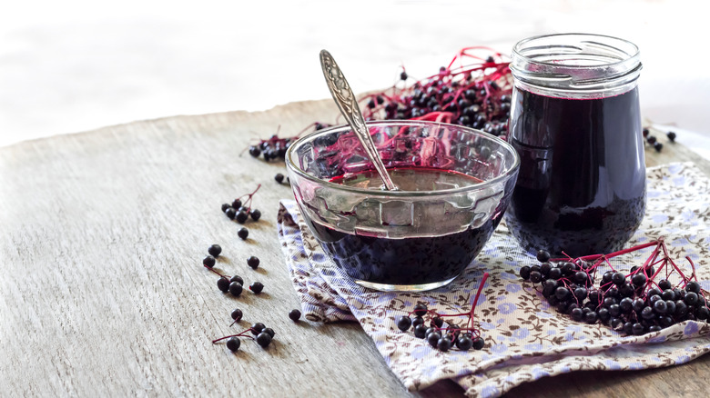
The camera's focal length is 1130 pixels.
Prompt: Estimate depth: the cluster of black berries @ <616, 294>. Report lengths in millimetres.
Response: About 565 mm

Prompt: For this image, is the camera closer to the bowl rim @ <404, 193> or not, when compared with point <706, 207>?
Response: Yes

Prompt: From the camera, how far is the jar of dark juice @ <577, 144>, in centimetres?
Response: About 58.6 cm

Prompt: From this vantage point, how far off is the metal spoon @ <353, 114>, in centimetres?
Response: About 60.7 cm

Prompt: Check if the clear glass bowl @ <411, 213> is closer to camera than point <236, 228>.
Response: Yes

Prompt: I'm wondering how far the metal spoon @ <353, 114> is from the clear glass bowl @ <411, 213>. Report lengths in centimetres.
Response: About 7.9 cm

